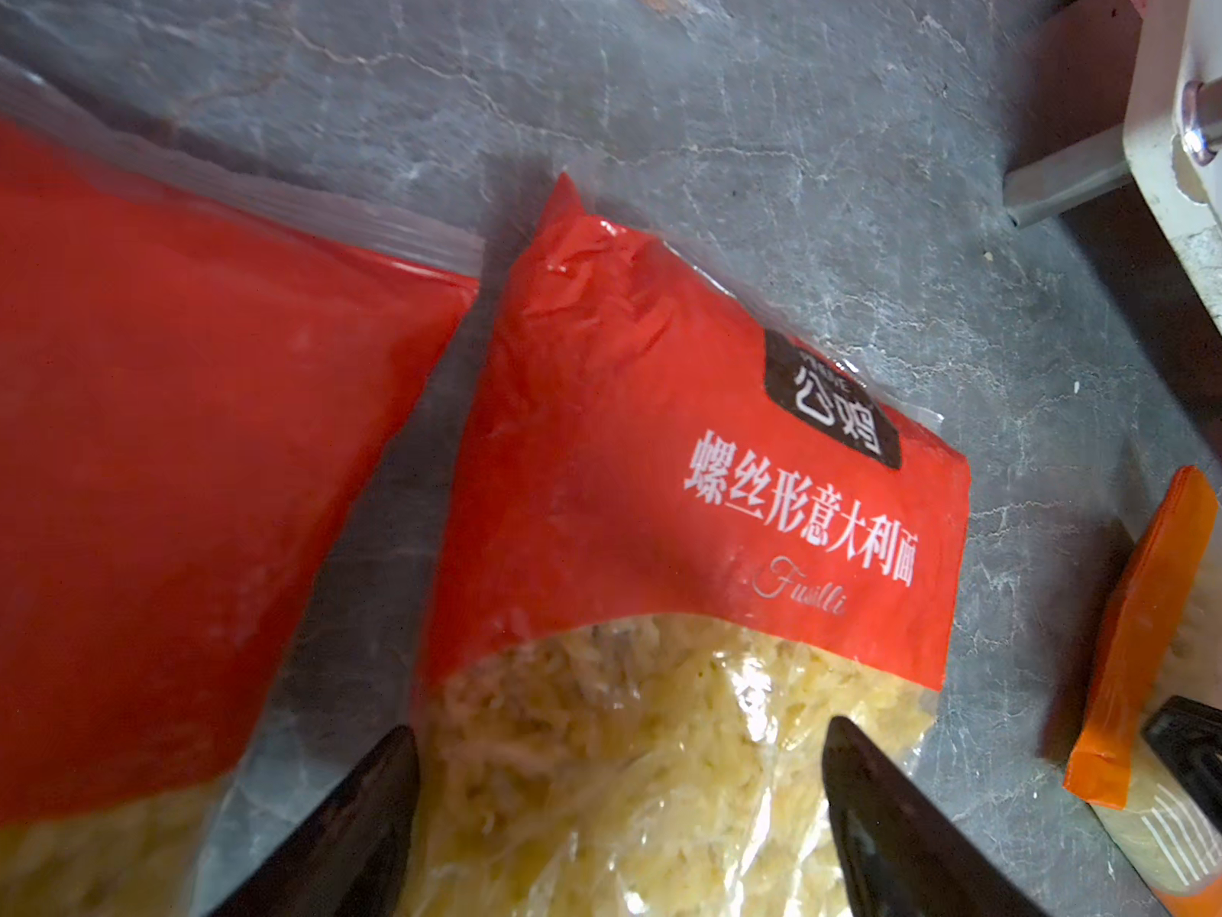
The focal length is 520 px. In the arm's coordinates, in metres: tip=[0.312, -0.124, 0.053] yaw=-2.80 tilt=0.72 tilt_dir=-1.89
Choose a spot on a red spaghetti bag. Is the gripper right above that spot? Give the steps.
Red spaghetti bag: at (696, 587)
Where the gripper would land: (606, 743)
Gap right in the picture ≈ 0.020 m
Gap up in the picture ≈ 0.026 m
Picture right, in the arm's axes = (cos(yaw), sin(yaw)) = (cos(-2.80), sin(-2.80)) = (-0.942, -0.335)
Picture up, in the arm's axes = (-sin(yaw), cos(yaw)) = (0.335, -0.942)
Move = gap right × picture right + gap up × picture up = 0.020 × (-0.942, -0.335) + 0.026 × (0.335, -0.942) = (-0.010, -0.031) m
New position = tip + move = (0.312, -0.124) + (-0.010, -0.031) = (0.302, -0.155) m
Distance to move = √((-0.010)² + (-0.031)²) = 0.033 m
Lined up (within 0.02 m)? 0.033 ≥ 0.02, so no
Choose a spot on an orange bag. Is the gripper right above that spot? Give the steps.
Orange bag: at (161, 364)
Where the gripper would land: (606, 743)
Gap right in the picture ≈ -0.068 m
Gap up in the picture ≈ 0.059 m
Picture right, in the arm's axes = (cos(yaw), sin(yaw)) = (cos(-2.80), sin(-2.80)) = (-0.942, -0.335)
Picture up, in the arm's axes = (-sin(yaw), cos(yaw)) = (0.335, -0.942)
Move = gap right × picture right + gap up × picture up = -0.068 × (-0.942, -0.335) + 0.059 × (0.335, -0.942) = (0.084, -0.033) m
New position = tip + move = (0.312, -0.124) + (0.084, -0.033) = (0.396, -0.157) m
Distance to move = √(0.084² + (-0.033)²) = 0.090 m
Lined up (within 0.02 m)? 0.090 ≥ 0.02, so no
